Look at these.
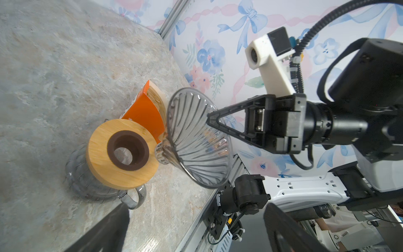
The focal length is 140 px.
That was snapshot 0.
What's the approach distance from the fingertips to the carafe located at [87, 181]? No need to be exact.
9 cm
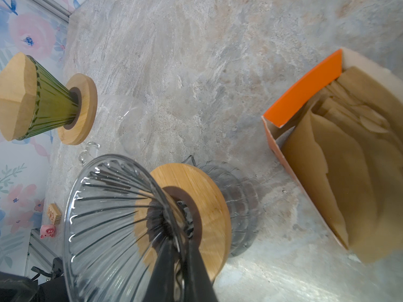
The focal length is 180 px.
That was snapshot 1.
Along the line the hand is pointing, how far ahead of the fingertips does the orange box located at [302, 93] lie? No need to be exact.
5 cm
